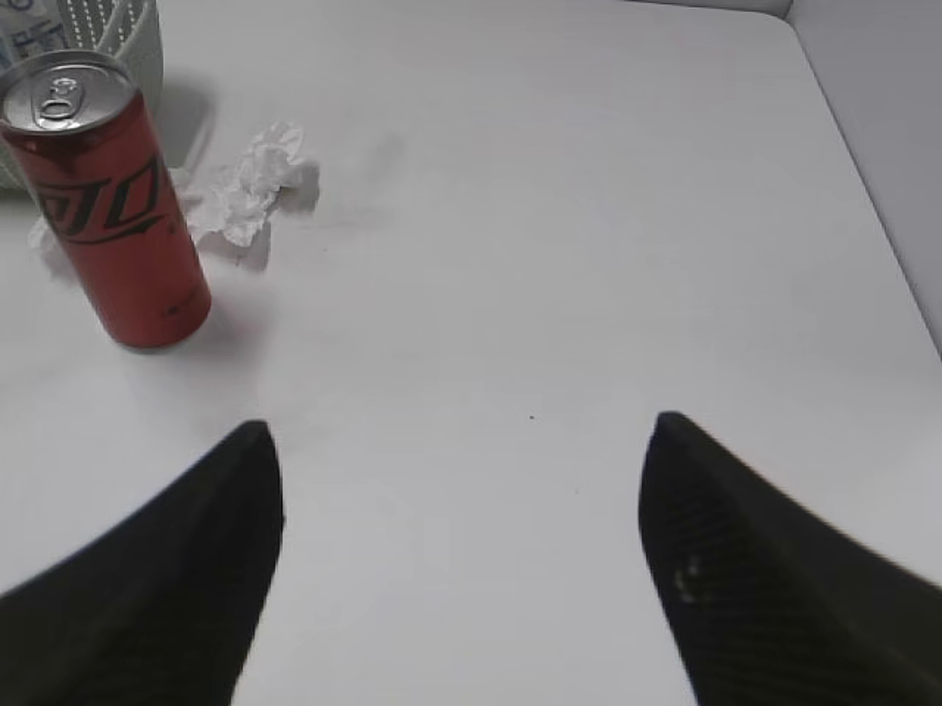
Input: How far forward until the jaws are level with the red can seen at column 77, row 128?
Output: About 7.3 in along the axis.
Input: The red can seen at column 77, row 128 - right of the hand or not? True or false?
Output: False
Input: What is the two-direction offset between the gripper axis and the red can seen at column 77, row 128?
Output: Move 5.6 in left and 1.1 in up.
